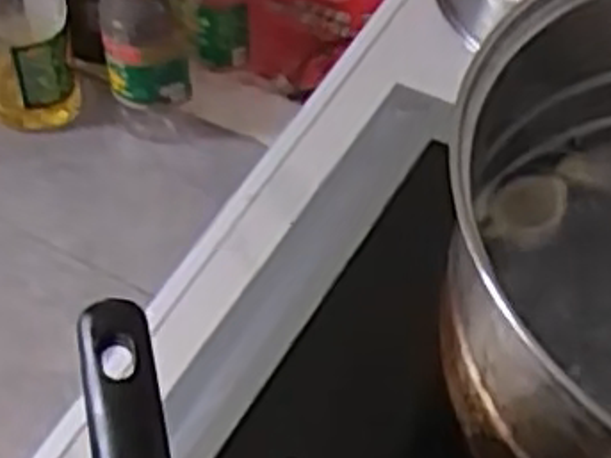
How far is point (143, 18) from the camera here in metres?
1.75

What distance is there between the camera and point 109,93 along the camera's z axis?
1858 millimetres

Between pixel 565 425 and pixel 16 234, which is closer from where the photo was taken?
pixel 565 425

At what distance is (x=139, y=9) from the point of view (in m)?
1.76

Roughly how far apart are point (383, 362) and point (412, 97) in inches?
7.82

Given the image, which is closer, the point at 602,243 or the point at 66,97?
the point at 602,243

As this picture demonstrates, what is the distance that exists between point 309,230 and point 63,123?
4.053 ft

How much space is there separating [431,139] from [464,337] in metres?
0.29

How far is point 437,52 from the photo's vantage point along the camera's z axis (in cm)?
84.3

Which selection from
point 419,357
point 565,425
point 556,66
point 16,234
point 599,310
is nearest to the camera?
point 565,425

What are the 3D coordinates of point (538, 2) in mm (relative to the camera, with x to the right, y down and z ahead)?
(108, -106, 520)

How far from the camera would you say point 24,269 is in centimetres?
171.7

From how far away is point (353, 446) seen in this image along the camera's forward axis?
0.77 metres

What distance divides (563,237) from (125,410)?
0.874ft

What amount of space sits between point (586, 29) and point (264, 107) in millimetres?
1364

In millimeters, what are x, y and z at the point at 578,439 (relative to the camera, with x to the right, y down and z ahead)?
(101, 79, 428)

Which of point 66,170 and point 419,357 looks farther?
point 66,170

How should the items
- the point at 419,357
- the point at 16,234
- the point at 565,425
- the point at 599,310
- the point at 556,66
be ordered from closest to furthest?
the point at 565,425 → the point at 599,310 → the point at 556,66 → the point at 419,357 → the point at 16,234

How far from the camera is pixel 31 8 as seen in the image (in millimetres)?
1772

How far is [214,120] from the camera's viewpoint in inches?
75.97

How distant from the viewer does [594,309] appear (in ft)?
1.83

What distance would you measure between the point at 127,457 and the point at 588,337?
24.0cm

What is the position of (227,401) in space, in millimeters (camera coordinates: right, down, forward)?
(-48, 104, 665)
